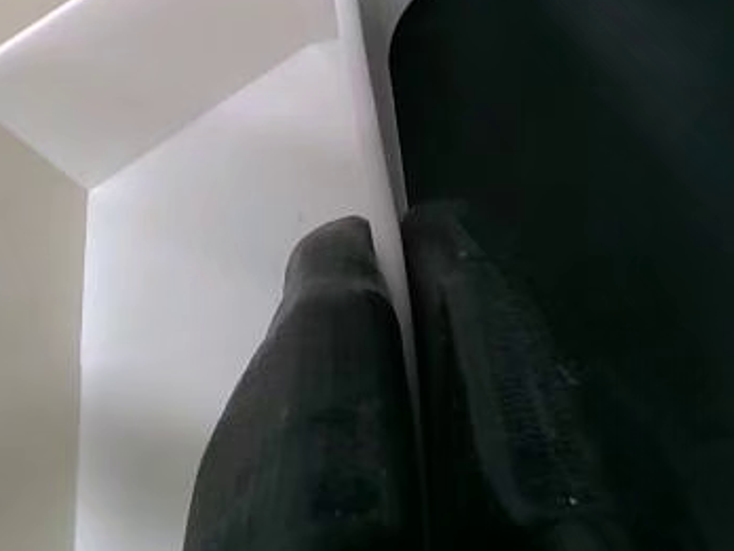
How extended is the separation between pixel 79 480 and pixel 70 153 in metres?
0.053

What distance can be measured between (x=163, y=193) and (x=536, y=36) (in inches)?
2.57

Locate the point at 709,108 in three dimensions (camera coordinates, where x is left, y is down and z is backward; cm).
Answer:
(-4.8, -2.3, -12.1)

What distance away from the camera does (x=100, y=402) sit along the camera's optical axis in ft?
0.455

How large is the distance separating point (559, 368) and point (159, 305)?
0.289 feet

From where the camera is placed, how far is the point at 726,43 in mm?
123

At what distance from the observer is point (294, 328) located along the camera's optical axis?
70 millimetres

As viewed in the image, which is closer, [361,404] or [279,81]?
[361,404]

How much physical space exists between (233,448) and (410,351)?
24 millimetres

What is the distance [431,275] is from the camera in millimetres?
78

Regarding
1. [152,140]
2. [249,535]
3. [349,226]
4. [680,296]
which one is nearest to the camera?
[249,535]

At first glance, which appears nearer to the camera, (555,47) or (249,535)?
(249,535)

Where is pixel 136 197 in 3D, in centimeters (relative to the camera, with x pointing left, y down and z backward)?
(3.9, -1.3, -14.4)

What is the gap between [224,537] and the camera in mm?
59

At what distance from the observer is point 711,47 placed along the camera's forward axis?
123mm

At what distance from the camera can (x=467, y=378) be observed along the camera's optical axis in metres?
0.067

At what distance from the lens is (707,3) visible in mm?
125

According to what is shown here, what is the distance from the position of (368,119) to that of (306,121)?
0.036 metres

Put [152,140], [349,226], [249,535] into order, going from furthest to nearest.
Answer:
[152,140] → [349,226] → [249,535]

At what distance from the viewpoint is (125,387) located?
0.453ft

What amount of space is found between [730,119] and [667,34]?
16mm

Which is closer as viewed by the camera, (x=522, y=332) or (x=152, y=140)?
(x=522, y=332)

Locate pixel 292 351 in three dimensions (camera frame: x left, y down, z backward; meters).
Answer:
(0.006, 0.006, -0.068)
